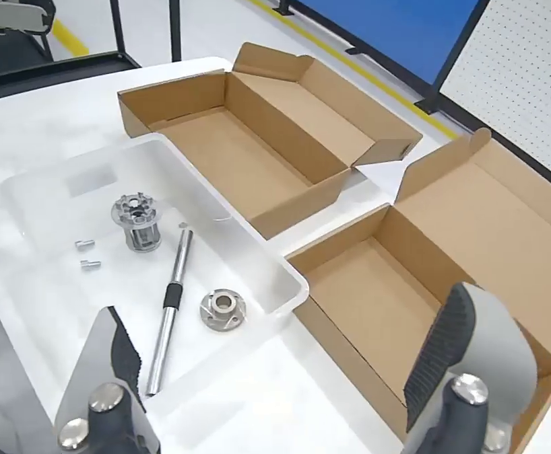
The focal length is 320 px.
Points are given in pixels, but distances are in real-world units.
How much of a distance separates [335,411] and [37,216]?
0.435 meters

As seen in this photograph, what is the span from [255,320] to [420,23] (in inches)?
93.46

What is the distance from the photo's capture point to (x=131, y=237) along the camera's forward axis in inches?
16.74

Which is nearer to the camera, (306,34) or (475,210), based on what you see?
(475,210)

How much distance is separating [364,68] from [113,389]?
2.623 meters

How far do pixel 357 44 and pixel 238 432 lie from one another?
8.725ft

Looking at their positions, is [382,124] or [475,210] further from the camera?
[382,124]

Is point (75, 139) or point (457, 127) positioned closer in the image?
point (75, 139)

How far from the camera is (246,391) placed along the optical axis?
33.2cm

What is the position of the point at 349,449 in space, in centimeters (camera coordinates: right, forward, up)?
(7.4, 30.3, -23.0)

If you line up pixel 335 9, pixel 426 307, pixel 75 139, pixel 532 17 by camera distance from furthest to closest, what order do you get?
pixel 335 9
pixel 532 17
pixel 75 139
pixel 426 307

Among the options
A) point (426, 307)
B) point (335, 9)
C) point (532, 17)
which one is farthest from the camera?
point (335, 9)

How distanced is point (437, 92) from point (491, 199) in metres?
2.009

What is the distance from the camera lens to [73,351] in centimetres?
33.7

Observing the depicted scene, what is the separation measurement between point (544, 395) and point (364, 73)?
7.758 ft

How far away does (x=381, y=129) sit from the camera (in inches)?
26.49

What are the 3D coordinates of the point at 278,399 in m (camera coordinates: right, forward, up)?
(0.001, 0.329, -0.187)

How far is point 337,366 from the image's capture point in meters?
0.362

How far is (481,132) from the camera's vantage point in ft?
1.712

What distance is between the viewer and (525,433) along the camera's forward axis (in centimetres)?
27.6

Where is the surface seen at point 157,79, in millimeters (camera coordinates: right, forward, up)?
(-245, 719, 301)

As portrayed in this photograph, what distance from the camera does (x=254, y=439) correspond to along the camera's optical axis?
30.0 centimetres

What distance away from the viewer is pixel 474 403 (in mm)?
65
